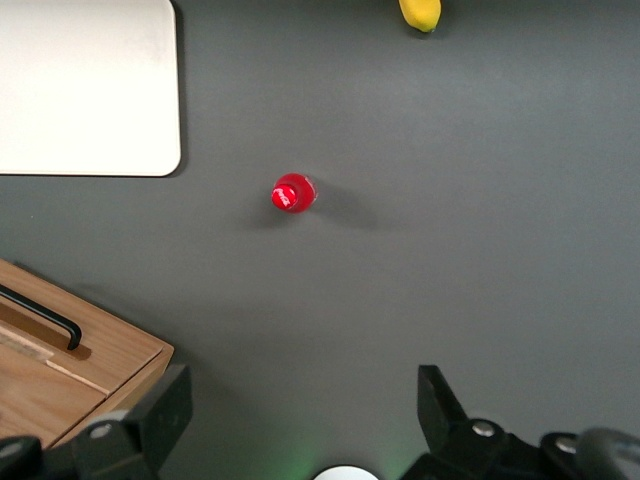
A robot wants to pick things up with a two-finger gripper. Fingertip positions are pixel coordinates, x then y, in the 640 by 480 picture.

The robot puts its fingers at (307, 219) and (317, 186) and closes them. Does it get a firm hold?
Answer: No

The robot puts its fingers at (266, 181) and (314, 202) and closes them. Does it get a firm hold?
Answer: Yes

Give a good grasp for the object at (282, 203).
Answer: [[286, 173], [301, 215]]

